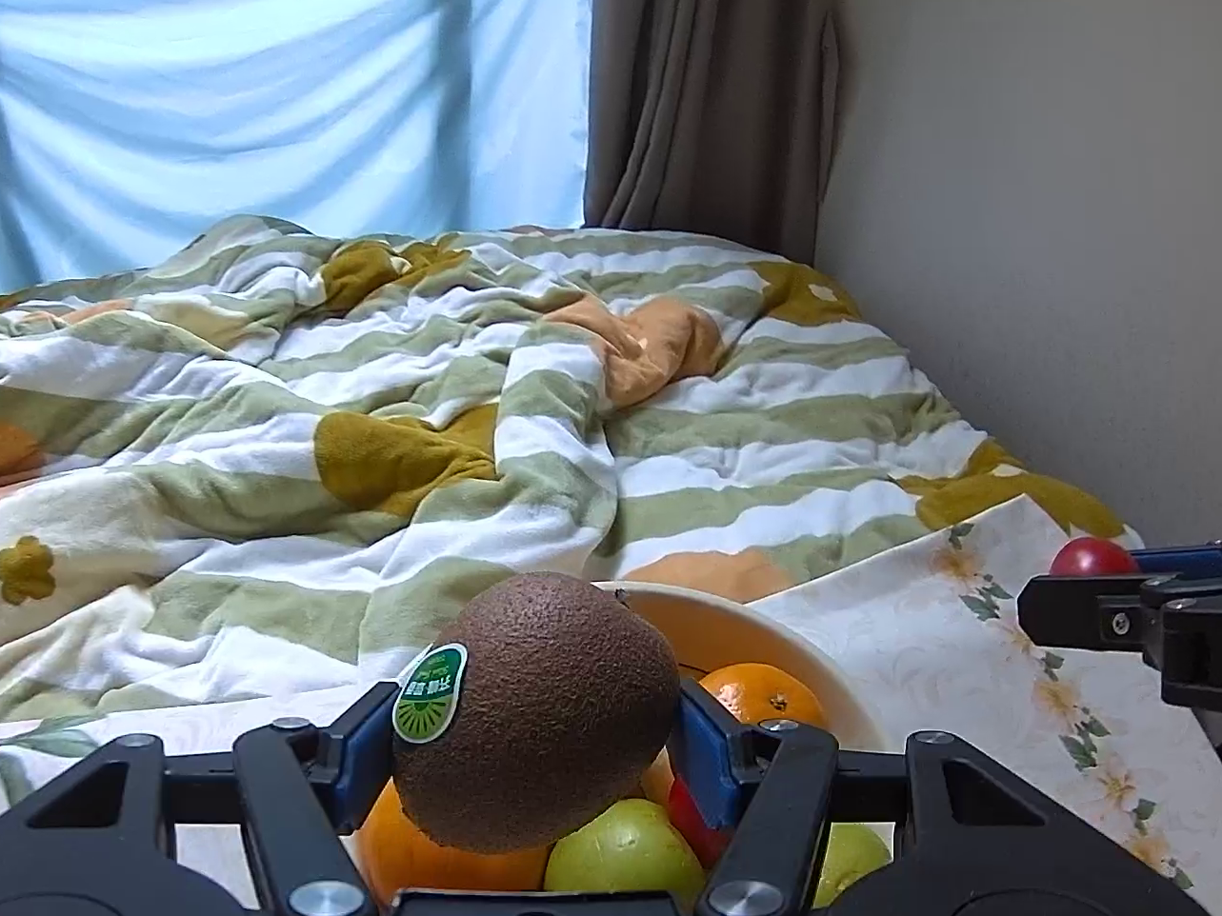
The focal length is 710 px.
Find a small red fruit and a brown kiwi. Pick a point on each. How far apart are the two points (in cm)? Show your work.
Small red fruit: pixel (1084, 558), depth ≈ 14.4 cm
Brown kiwi: pixel (570, 683), depth ≈ 11.4 cm
Gap across the image ≈ 13.8 cm
Depth gap = 14.4 − 11.4 = 3.0 cm
Total distance = √(gap across the image² + depth gap²) = √(13.8² + 3.0²) = 14.1 cm
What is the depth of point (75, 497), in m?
0.547
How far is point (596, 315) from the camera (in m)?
0.810
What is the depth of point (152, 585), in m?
0.550
